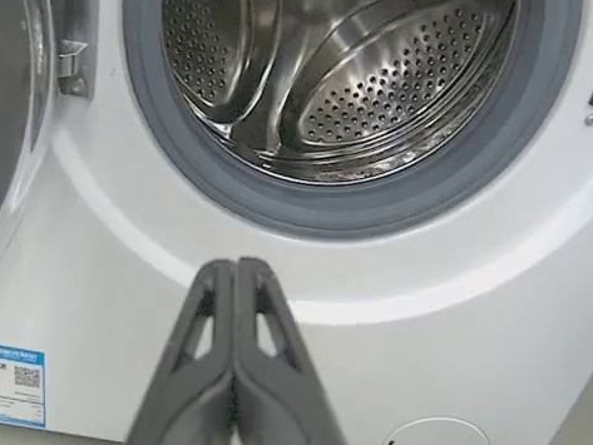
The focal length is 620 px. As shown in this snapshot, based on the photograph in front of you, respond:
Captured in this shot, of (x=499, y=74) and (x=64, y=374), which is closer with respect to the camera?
(x=499, y=74)

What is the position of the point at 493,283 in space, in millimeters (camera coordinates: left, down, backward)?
(-170, 55, -549)

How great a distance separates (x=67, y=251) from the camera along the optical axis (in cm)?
52.7

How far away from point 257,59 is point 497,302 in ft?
1.517

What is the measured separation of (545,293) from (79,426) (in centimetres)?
48.4

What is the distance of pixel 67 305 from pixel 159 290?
3.62 inches

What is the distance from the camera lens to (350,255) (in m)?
0.553

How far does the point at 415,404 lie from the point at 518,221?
211 millimetres

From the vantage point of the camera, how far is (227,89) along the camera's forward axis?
33.42 inches

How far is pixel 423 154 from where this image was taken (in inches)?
21.41

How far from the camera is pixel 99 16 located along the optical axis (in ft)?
1.495

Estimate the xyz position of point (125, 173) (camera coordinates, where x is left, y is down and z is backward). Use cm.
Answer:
(14.8, -4.1, -51.6)

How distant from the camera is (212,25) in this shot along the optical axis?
801mm

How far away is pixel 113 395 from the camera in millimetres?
609

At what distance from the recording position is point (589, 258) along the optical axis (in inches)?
21.03

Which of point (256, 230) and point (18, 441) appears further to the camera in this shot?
point (18, 441)

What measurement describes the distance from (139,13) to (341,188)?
0.743ft

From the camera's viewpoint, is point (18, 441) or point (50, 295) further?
point (18, 441)

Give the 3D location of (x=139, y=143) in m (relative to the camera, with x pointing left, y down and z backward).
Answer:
(0.133, -0.065, -0.504)

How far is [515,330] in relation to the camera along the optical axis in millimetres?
570

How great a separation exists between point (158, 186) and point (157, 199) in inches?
0.53
